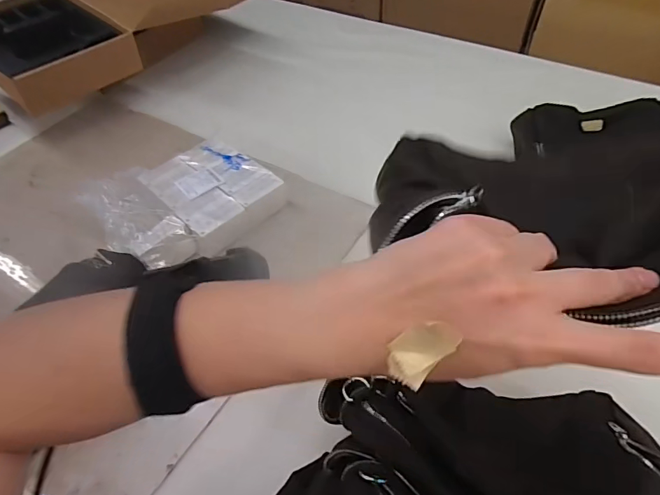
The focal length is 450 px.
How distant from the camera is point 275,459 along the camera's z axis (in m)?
0.545

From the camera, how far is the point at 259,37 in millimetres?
1263

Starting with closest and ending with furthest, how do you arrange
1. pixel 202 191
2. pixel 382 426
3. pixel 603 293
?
pixel 603 293 → pixel 382 426 → pixel 202 191

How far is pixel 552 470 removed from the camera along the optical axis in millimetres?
431

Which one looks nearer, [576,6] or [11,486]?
[11,486]

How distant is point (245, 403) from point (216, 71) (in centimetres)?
99.0

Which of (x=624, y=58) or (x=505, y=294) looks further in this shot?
(x=624, y=58)

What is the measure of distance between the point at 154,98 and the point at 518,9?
1.368 meters

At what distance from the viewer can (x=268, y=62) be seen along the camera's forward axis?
1.290m

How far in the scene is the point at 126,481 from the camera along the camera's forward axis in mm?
509

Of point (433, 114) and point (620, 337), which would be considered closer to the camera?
point (620, 337)

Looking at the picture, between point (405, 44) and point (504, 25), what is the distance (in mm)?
709

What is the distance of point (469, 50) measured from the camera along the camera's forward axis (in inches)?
45.05

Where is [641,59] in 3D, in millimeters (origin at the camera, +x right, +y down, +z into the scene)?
(1023, -619, 1530)

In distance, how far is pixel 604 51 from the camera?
1555 millimetres

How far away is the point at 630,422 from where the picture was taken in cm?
46.9

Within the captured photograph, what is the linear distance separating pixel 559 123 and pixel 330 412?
2.209ft

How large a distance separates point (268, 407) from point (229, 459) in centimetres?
7.5

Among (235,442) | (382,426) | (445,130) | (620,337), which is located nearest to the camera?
(620,337)

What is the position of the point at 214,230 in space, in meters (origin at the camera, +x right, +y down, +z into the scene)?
(-0.180, -0.026, 0.690)

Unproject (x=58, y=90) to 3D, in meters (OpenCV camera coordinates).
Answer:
(-0.559, -0.324, 0.903)

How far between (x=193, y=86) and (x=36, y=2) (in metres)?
0.407

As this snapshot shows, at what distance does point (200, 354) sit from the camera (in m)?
0.202
